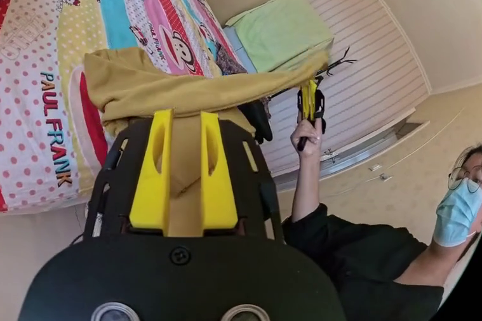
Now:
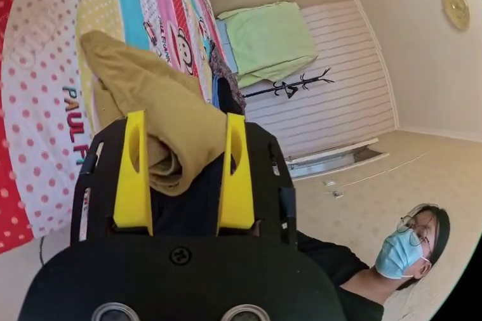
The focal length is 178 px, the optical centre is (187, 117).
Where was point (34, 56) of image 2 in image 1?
[19, 51]
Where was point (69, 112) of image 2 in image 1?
[45, 91]
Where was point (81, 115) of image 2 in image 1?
[56, 95]
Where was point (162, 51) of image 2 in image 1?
[155, 50]
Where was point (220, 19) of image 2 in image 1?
[229, 26]
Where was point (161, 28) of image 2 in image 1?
[152, 31]
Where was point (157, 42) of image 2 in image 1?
[148, 43]
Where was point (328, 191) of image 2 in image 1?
[375, 176]
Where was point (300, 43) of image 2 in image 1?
[312, 30]
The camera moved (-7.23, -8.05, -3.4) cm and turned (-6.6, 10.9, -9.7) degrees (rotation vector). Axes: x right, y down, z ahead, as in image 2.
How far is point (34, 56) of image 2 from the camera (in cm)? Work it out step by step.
In image 1: (19, 51)
Lens distortion: too large to triangulate
Estimated depth ~ 14.6 cm
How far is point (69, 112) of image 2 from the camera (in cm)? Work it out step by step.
In image 1: (45, 91)
Lens distortion: too large to triangulate
Estimated depth ~ 17.8 cm
